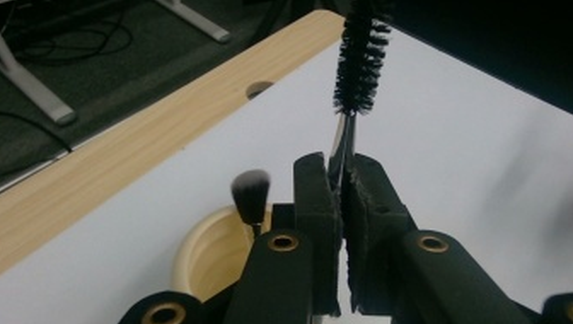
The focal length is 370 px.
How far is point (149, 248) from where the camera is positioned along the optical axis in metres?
0.33

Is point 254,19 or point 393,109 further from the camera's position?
point 254,19

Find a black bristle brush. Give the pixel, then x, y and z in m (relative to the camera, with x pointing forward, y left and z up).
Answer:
(362, 40), at (0.091, -0.019, 0.030)

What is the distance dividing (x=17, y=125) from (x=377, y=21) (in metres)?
1.54

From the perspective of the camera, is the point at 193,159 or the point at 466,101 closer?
the point at 193,159

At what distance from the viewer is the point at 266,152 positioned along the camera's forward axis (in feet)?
1.35

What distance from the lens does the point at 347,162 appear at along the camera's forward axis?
108mm

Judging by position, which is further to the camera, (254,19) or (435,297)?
(254,19)

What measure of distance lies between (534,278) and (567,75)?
1.170 ft

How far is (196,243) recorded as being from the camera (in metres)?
0.24

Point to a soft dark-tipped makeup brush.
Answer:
(249, 190)

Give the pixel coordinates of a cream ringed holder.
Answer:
(205, 254)

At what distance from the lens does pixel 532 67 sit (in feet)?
1.81

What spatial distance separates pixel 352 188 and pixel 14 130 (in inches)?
59.85

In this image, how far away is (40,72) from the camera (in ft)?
4.80

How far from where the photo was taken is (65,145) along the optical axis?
126.2 cm

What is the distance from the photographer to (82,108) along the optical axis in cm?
136.7

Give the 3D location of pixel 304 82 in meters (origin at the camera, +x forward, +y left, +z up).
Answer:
(0.491, -0.024, 0.105)

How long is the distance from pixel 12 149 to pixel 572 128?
148.6 centimetres

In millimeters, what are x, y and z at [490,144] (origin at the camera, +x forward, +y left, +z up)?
(445, -251, 22)
